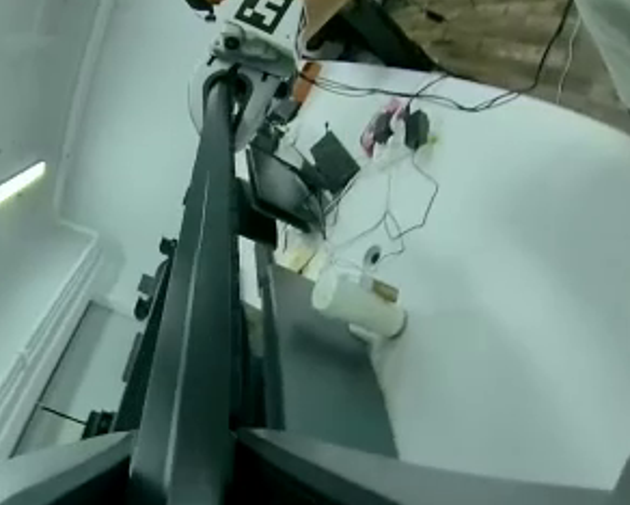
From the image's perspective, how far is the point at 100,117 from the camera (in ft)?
11.06

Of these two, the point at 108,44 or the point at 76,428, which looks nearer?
the point at 76,428

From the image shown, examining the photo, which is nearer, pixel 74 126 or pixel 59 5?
pixel 59 5

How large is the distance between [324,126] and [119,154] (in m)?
3.39

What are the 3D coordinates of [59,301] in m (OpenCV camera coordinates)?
(-2.940, 0.566, 2.985)

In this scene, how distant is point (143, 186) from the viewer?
3.99 meters

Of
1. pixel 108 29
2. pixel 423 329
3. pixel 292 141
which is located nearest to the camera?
pixel 423 329

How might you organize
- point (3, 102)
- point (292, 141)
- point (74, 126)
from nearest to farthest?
1. point (292, 141)
2. point (3, 102)
3. point (74, 126)

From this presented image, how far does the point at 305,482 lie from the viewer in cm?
7.4

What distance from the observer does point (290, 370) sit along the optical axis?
1.697 feet

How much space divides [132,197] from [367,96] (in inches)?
152.07

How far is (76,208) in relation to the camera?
3903 mm

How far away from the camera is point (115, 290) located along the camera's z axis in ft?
13.11

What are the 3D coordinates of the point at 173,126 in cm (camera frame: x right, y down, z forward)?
(-165.4, -162.8, 368.6)

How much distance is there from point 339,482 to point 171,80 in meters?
4.26

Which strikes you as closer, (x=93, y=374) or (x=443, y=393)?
(x=443, y=393)

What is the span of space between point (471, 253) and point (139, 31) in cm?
412.1

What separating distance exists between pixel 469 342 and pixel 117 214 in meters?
4.74

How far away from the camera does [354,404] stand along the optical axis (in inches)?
22.10

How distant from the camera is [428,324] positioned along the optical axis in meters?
0.65

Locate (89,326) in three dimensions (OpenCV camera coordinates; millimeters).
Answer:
(-2807, 968, 3393)

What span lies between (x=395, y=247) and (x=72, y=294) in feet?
13.18

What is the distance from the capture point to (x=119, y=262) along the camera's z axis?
4398mm
